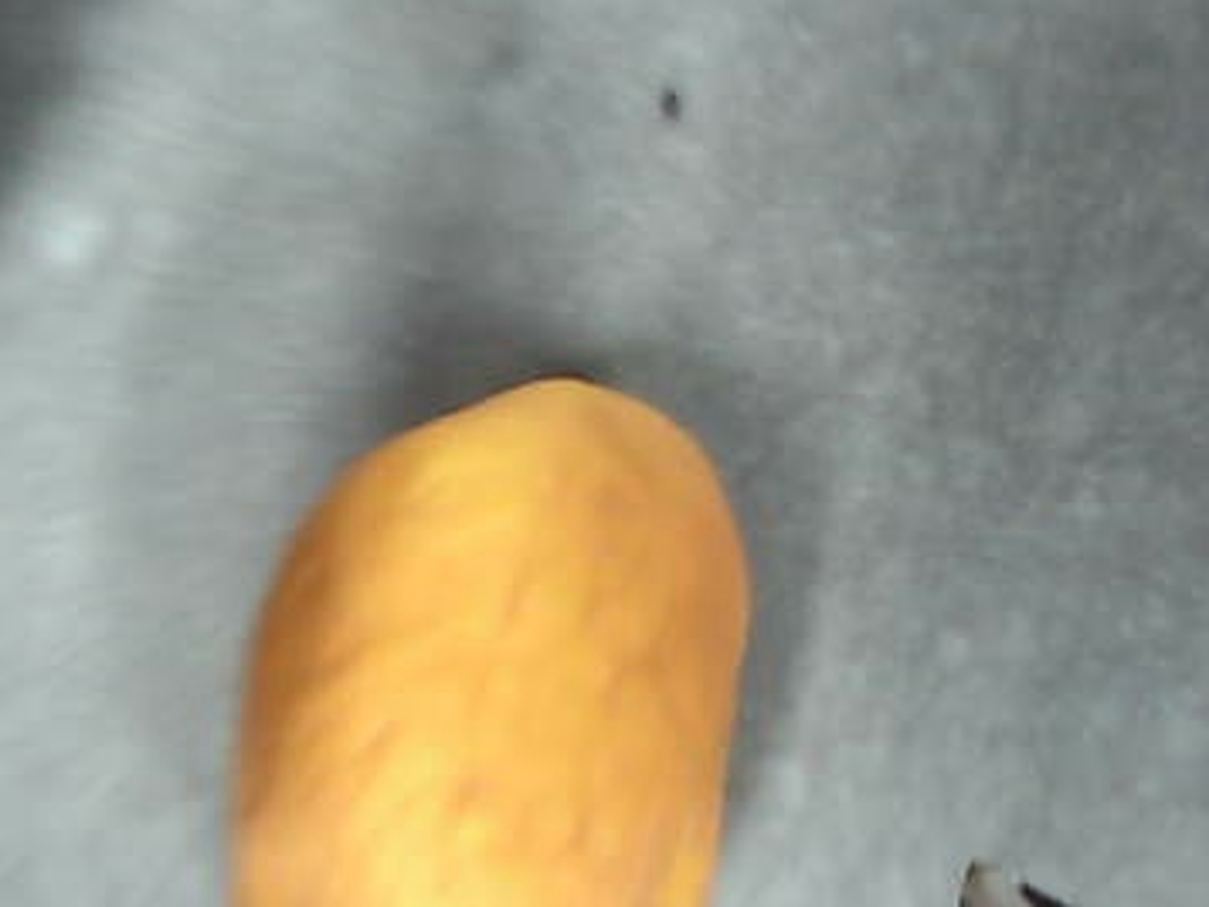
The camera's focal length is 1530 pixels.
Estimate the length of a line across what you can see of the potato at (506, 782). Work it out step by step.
True size ≈ 5.5 cm
Opposite edges: (238, 749), (720, 810)
Size in the image = √((720 − 238)² + (810 − 749)²) = 486 px
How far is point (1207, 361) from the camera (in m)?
0.21
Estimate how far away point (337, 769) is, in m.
0.16
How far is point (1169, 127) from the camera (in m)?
0.21
